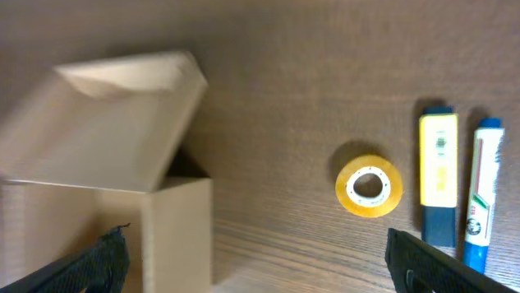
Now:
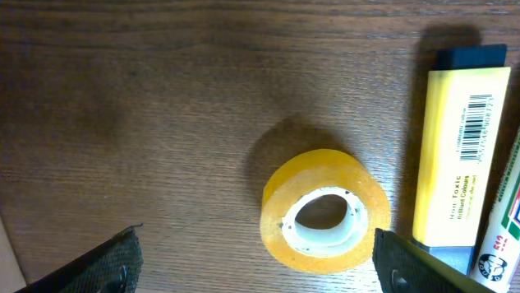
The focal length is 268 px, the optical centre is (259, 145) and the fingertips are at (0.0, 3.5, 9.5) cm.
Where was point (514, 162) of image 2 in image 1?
[474, 164]
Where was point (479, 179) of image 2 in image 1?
[448, 169]
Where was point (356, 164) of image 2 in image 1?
[385, 160]
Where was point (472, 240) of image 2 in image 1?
[453, 205]
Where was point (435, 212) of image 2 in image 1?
[428, 186]
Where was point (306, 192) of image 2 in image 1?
[358, 170]
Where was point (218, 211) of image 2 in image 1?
[313, 185]
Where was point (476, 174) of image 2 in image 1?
[446, 166]
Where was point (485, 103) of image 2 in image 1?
[443, 130]
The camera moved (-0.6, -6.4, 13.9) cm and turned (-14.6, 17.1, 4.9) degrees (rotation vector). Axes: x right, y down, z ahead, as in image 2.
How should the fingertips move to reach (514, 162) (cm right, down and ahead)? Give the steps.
Match in image 1: (474, 164)
Lens distortion: small
With the camera's turn undone = (474, 164) rotated by (14.6, -17.1, -4.9) degrees = (366, 84)
Disparity in x = 366 - 514 = -148 px
Pixels from centre = 366 - 259 = 107 px
Depth = (focal length * move right - pixels from centre * move ahead) / disparity = (268 * (-0.6) - 107 * 13.9) / (-148) = (-160.8 - 1487.3) / (-148) = -1648.1 / (-148) = 11.1 cm
Right of the camera = (x - centre x) * depth / focal length = (514 - 259) * 11.1 / 268 = 10.6 cm
Down from the camera = (y - centre y) * depth / focal length = (162 - 145) * 11.1 / 268 = 0.7 cm
Offset = (right, down, depth) - fingertips = (10.6, 0.7, 11.1) - (0.0, 3.5, 9.5) = (10.6, -2.8, 1.6) cm
Would the fingertips close on that exact spot? no
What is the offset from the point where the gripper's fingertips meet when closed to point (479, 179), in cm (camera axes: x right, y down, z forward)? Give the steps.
Match in image 1: (448, 169)
Lens distortion: small
With the camera's turn undone = (448, 169) rotated by (14.6, -17.1, -4.9) degrees = (347, 90)
Disparity in x = 347 - 479 = -132 px
Pixels from centre = 347 - 259 = 88 px
Depth = (focal length * move right - pixels from centre * move ahead) / disparity = (268 * (-0.6) - 88 * 13.9) / (-132) = (-160.8 - 1223.2) / (-132) = -1384 / (-132) = 10.5 cm
Right of the camera = (x - centre x) * depth / focal length = (479 - 259) * 10.5 / 268 = 8.6 cm
Down from the camera = (y - centre y) * depth / focal length = (179 - 145) * 10.5 / 268 = 1.3 cm
Offset = (right, down, depth) - fingertips = (8.6, 1.3, 10.5) - (0.0, 3.5, 9.5) = (8.6, -2.2, 1.0) cm
Would the fingertips close on that exact spot? no
